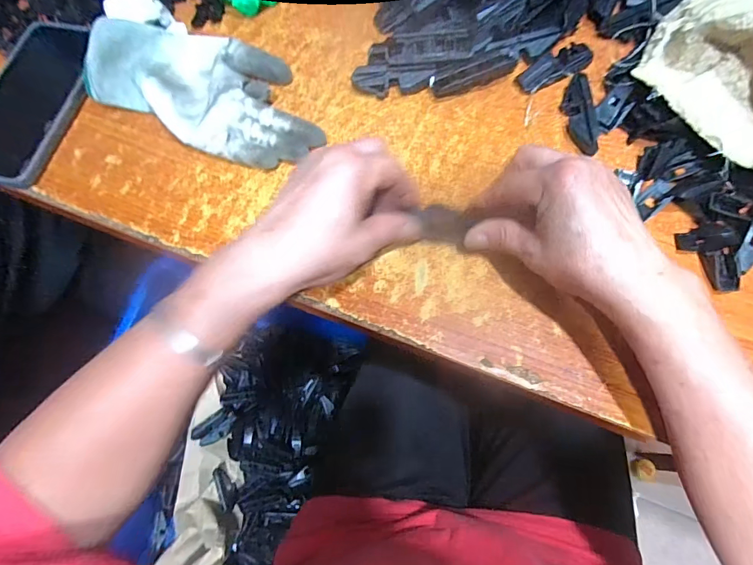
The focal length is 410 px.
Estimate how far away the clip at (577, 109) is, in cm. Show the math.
Endpoints: (571, 76), (592, 156)
Real size ~ 6.9 cm
Apparent size = sqrt((592 - 571)**2 + (156 - 76)**2) = 83 px
Distance = focal length * real size / apparent size = 410 * 6.9 / 83 = 34.1 cm
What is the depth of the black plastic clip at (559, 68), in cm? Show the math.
Endpoints: (517, 84), (591, 50)
Real size ~ 7.1 cm
Apparent size = sqrt((591 - 517)**2 + (84 - 50)**2) = 81 px
Distance = focal length * real size / apparent size = 410 * 7.1 / 81 = 35.9 cm
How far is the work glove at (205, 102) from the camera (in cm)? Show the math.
Endpoints: (84, 59), (326, 141)
Real size ~ 21.6 cm
Apparent size = sqrt((326 - 84)**2 + (141 - 59)**2) = 256 px
Distance = focal length * real size / apparent size = 410 * 21.6 / 256 = 34.6 cm
